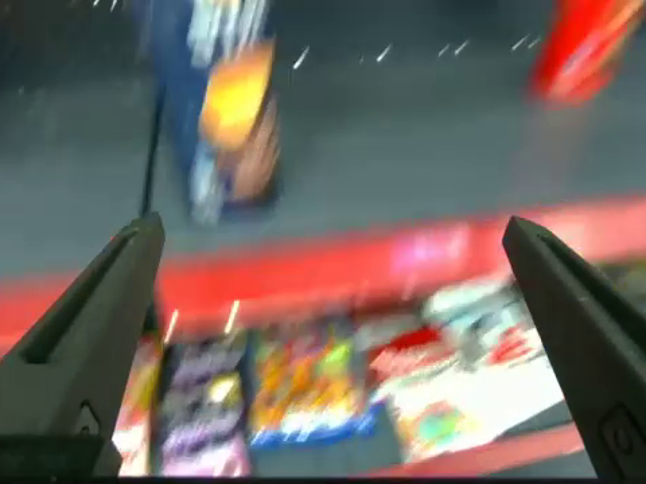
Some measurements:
Along the camera's viewing axis, the point at (49, 440) is 6.2 cm out.
A straight line from the point at (365, 41) to the point at (455, 132) would be 19.7 cm long.
The distance from the camera to the point at (365, 41) comes out to 49.0 cm.
